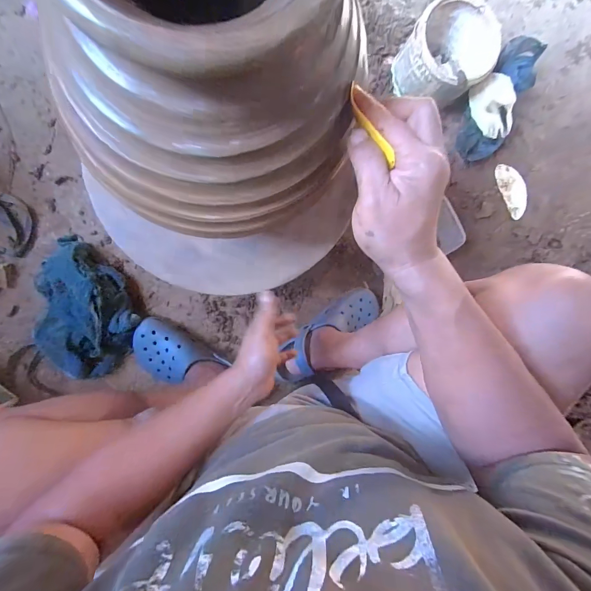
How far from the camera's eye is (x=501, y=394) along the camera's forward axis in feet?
0.968

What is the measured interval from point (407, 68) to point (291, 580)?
0.871m

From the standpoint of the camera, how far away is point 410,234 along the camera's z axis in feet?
0.848

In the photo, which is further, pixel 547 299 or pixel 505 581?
pixel 547 299

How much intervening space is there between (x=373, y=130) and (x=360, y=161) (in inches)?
1.00

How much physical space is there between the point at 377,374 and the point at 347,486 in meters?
0.217

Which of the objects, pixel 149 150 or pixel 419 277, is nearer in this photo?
pixel 149 150

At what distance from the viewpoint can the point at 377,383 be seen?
17.90 inches

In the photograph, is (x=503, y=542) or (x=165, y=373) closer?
(x=503, y=542)

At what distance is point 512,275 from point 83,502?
0.518 m

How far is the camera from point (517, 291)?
0.379 m

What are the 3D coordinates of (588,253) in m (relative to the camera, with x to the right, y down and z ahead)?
(0.690, -0.100, 0.811)

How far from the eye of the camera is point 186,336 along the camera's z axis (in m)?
0.678

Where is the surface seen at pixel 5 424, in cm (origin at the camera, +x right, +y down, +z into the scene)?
(-32.2, 14.3, 35.3)

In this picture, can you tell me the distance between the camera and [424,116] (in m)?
0.256

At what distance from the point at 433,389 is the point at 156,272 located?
0.402m

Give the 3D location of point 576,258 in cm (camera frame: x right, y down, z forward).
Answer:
(66.6, -8.8, 81.3)

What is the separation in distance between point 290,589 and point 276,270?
0.370m

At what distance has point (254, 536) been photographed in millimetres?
221

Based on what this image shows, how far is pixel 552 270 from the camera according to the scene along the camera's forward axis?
14.68 inches

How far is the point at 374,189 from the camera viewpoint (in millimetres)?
253

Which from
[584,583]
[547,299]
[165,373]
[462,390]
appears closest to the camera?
[584,583]

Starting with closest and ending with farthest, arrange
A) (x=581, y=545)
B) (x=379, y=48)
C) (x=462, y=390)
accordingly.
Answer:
1. (x=581, y=545)
2. (x=462, y=390)
3. (x=379, y=48)
